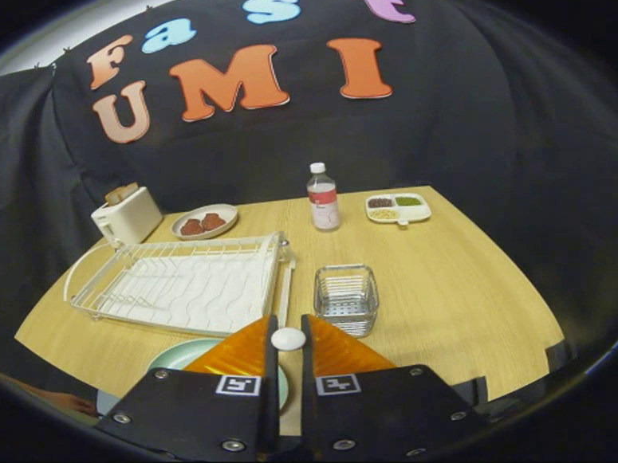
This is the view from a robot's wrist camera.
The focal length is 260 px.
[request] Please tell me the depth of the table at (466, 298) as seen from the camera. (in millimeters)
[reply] The depth of the table at (466, 298) is 360 mm.
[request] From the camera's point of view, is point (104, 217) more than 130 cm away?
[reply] No.
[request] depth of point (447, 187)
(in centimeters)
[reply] The camera sees point (447, 187) at a depth of 79.1 cm.
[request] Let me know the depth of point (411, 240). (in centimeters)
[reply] The distance from the camera to point (411, 240) is 55.0 cm.
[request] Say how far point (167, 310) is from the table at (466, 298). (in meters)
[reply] A straight line from point (167, 310) to the table at (466, 298) would be 0.546 m long.
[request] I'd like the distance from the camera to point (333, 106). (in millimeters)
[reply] Point (333, 106) is at a depth of 669 mm.
